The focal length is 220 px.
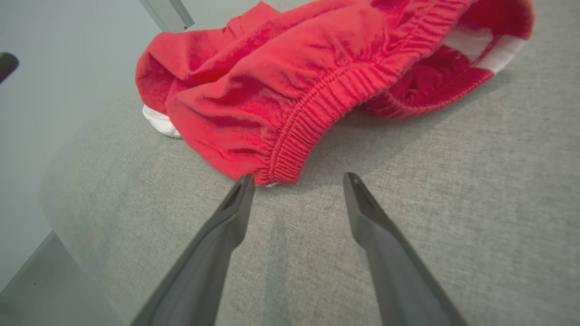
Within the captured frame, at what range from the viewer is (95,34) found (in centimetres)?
63.6

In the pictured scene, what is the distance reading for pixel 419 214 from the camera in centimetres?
10.8

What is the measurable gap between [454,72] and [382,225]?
11.5 cm

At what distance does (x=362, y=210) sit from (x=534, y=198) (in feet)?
0.251

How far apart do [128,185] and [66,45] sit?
694 millimetres

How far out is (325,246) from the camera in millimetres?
123

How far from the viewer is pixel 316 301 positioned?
0.361 feet

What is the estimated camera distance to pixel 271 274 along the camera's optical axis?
0.129 metres

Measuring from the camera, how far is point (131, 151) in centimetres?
24.4

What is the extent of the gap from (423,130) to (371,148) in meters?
0.032

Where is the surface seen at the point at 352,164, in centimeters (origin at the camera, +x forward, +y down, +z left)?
(14.2, 0.2, -4.1)

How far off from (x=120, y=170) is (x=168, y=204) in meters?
0.102

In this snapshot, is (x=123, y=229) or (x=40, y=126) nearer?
(x=123, y=229)

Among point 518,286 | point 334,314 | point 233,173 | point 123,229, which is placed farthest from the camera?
point 123,229

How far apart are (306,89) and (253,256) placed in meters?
0.104

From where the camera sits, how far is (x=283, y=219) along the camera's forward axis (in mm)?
145

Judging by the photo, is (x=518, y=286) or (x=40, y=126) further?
(x=40, y=126)

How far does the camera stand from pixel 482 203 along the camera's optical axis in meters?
0.098

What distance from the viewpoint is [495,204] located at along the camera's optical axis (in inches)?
3.74

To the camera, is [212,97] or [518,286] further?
[212,97]

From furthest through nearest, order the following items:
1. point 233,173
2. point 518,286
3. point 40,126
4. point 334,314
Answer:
point 40,126 > point 233,173 > point 334,314 > point 518,286

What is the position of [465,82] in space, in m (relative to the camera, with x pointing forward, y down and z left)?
(0.124, -0.046, -0.101)

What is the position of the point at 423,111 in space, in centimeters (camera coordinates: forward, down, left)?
(12.6, -2.9, -7.7)
